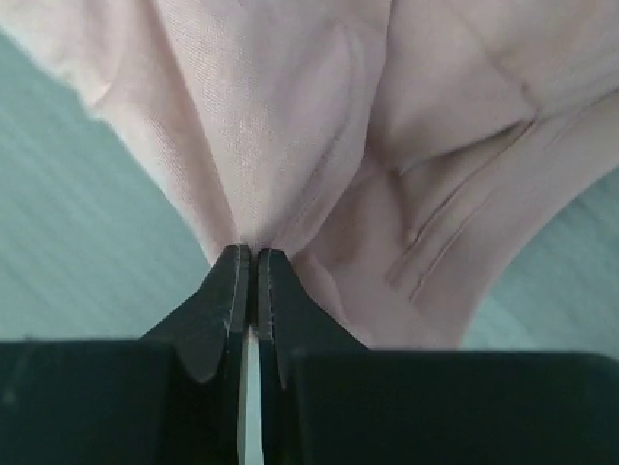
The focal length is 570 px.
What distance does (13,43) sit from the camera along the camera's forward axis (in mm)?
212

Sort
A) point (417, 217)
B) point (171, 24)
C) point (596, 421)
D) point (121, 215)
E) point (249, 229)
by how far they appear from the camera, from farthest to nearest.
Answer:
1. point (121, 215)
2. point (417, 217)
3. point (171, 24)
4. point (249, 229)
5. point (596, 421)

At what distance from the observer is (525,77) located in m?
0.178

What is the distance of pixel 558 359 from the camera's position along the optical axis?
0.036 meters

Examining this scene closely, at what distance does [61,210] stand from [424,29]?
16.1cm

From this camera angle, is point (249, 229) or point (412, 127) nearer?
point (249, 229)

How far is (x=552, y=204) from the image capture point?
0.186 meters

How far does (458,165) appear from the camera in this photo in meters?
0.193

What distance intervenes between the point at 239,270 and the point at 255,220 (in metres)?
0.026

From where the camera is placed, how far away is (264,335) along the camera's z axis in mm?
90

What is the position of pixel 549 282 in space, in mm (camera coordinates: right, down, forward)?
(80, 16, 197)

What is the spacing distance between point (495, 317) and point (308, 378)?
0.183 m

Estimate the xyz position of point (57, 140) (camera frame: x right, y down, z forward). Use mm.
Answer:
(-102, -37, 222)

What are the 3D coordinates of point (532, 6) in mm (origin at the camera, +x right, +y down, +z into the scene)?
(67, -68, 171)

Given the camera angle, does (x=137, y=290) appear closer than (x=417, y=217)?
No

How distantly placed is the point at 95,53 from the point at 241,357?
162mm

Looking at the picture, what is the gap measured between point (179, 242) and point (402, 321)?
0.090 meters

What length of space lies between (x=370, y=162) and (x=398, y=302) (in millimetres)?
51

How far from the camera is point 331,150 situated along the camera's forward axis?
151mm

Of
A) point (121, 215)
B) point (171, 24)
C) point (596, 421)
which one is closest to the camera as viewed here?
point (596, 421)

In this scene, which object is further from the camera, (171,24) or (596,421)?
(171,24)

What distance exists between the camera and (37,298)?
254 millimetres

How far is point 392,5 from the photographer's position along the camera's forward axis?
0.598 ft
